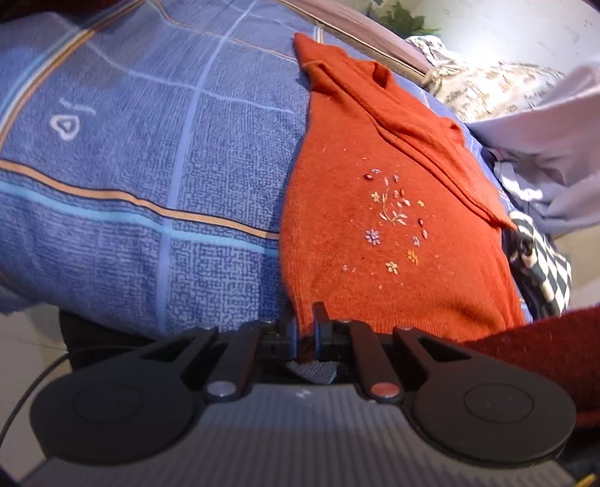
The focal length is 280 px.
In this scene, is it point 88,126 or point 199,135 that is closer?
point 88,126

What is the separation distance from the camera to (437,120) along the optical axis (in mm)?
477

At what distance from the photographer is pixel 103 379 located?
52 mm

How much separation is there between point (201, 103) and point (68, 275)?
0.599 ft

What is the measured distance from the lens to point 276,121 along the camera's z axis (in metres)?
0.26

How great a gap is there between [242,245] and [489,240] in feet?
1.21

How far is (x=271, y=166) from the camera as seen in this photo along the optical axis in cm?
22.1

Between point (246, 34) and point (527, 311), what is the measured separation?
69.8 cm

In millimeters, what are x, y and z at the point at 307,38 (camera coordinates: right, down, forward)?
(7, -362, 392)

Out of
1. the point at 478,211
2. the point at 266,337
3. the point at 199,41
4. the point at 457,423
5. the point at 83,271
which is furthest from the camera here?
the point at 478,211

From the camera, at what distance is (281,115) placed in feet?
0.87

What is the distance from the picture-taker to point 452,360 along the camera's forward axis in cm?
7.3

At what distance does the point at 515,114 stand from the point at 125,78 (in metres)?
0.79

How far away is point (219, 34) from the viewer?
298 mm

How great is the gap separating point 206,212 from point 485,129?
797 millimetres

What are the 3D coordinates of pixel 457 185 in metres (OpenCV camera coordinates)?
(0.224, -0.088, 0.358)

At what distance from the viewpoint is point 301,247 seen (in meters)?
0.18

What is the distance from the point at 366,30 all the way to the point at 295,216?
106.9cm

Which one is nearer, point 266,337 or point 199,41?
point 266,337

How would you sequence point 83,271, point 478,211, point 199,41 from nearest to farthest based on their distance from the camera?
point 83,271
point 199,41
point 478,211

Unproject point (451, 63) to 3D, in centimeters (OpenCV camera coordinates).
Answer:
(77.6, -96.0, 108.8)

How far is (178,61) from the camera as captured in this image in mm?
232
